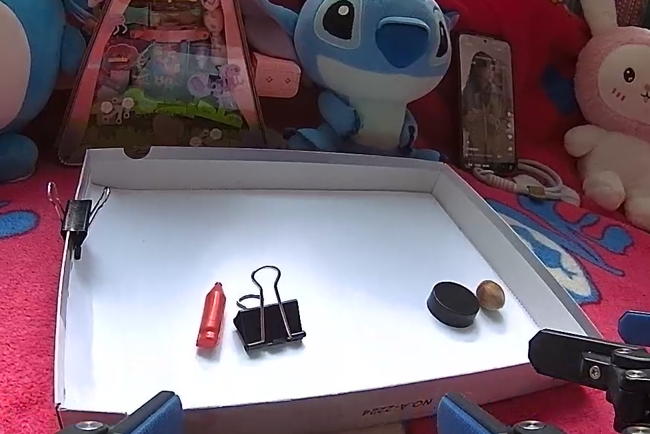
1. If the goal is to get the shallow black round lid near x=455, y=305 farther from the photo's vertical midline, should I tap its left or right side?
left
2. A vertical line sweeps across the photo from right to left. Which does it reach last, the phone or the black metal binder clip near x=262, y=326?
the black metal binder clip
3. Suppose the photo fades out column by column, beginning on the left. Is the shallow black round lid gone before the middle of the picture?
no
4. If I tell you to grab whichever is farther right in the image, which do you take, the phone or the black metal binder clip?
the phone
